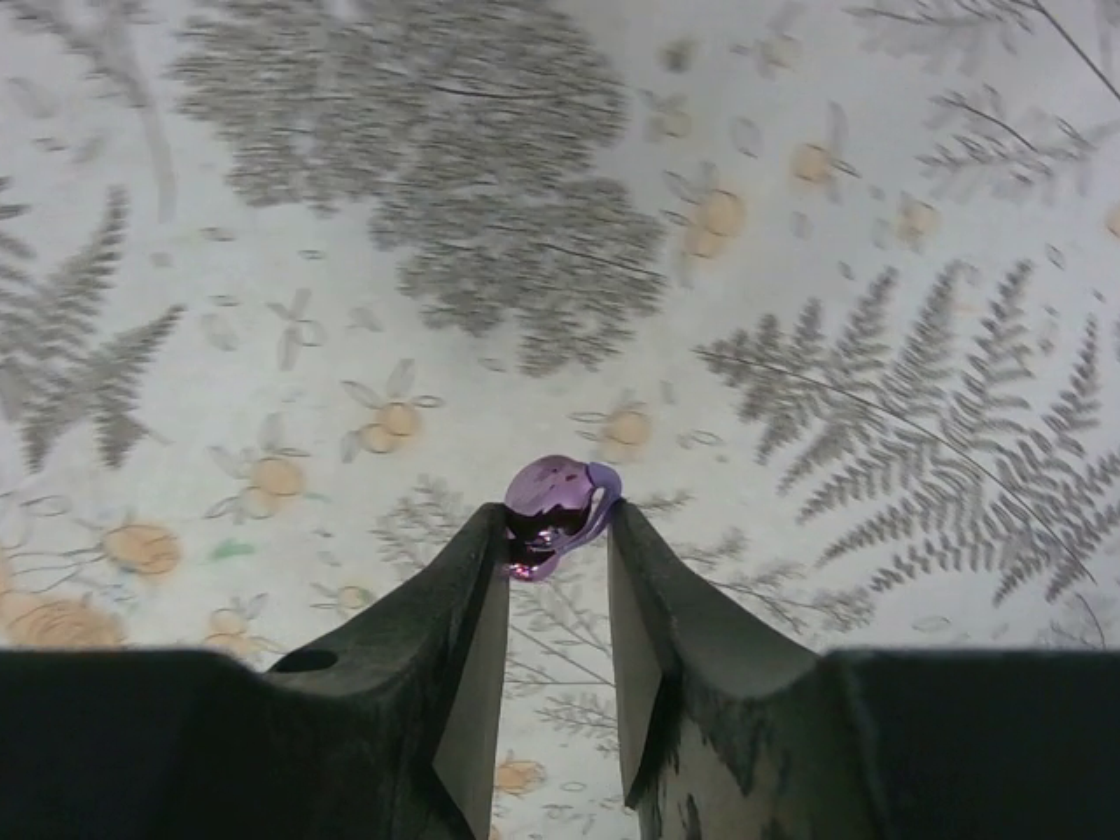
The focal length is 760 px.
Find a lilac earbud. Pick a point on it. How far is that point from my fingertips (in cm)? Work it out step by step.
Where the fingertips would meet: at (557, 521), depth ≈ 14.9 cm
Lilac earbud: at (557, 508), depth ≈ 14.3 cm
Ahead = object depth - fingertip depth = 14.3 - 14.9 = -0.6 cm
Right of the fingertips ≈ 0.0 cm
Down from the fingertips ≈ -0.3 cm
Distance = sqrt(ahead^2 + right^2 + down^2) = sqrt((-0.6)^2 + 0.0^2 + (-0.3)^2) = 0.7 cm
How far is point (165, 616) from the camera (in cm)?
21.5
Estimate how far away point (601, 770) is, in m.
0.260
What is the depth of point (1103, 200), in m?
0.192
